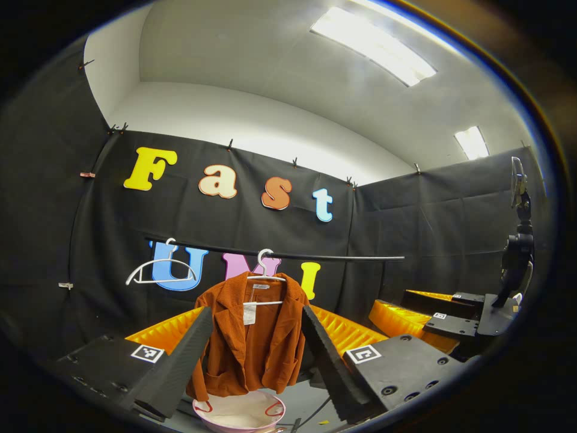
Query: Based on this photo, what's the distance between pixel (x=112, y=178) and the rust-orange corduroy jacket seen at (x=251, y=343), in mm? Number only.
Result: 1268
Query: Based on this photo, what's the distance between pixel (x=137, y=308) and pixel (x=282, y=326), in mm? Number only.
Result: 831
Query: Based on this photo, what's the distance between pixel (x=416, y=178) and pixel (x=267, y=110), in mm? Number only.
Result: 1865
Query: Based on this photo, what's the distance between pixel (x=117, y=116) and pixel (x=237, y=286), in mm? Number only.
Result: 2369
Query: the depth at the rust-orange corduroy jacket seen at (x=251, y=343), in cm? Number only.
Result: 49.4
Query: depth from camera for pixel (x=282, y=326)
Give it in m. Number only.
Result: 0.529
